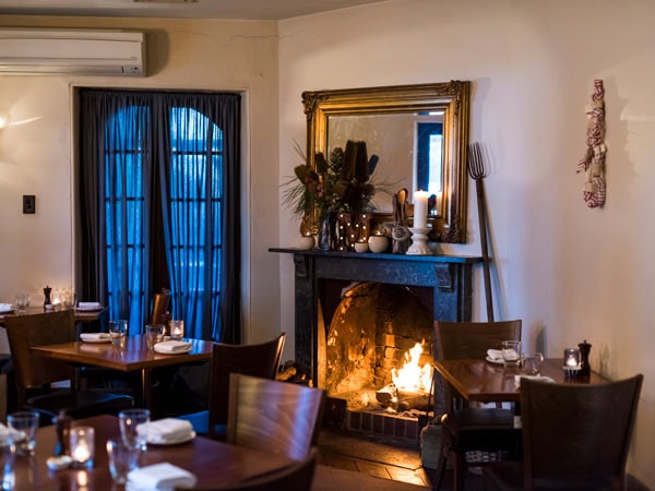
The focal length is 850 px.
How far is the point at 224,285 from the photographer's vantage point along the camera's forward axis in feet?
20.1

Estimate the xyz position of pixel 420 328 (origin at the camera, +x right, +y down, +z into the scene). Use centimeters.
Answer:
(63, 56, 569)

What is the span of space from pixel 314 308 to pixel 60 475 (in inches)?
139

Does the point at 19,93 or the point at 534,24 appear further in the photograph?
the point at 19,93

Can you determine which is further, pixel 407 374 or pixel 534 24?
pixel 407 374

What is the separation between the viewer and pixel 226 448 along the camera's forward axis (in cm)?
258

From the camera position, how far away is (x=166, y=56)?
19.6 feet

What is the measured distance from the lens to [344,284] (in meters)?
5.70

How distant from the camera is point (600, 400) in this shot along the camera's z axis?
2863 millimetres

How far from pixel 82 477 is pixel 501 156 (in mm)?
3328

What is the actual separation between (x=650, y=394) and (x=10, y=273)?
14.4ft

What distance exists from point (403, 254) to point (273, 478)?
350 cm

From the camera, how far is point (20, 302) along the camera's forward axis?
18.1ft

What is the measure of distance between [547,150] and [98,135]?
3.19m

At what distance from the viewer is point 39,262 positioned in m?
5.98

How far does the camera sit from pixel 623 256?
11.8ft

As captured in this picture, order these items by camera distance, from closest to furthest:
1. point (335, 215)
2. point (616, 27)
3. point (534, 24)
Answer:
point (616, 27) < point (534, 24) < point (335, 215)

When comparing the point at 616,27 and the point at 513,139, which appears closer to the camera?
the point at 616,27

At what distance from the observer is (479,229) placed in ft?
16.6

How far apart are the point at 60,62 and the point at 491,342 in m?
3.48

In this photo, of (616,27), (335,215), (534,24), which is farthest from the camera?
(335,215)

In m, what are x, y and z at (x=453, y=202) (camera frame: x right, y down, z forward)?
(0.77, -0.26, 5.17)

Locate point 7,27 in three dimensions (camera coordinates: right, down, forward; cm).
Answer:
(-220, -150, 583)
